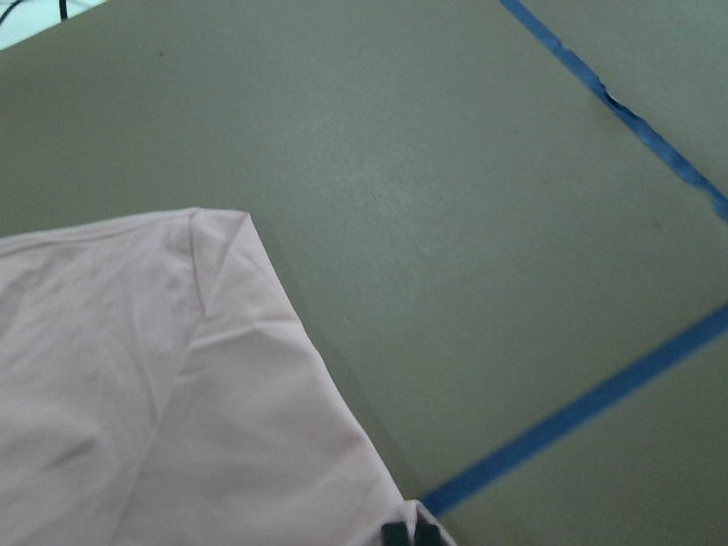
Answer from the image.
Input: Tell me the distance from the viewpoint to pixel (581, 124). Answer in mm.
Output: Around 297 mm.
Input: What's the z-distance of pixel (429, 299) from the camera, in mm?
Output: Around 263 mm.
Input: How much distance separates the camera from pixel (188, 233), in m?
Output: Around 0.294 m.
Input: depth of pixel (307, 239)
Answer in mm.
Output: Around 286 mm.
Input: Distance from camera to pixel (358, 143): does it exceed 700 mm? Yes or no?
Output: No.
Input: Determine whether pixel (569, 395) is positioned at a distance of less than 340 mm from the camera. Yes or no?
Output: Yes.
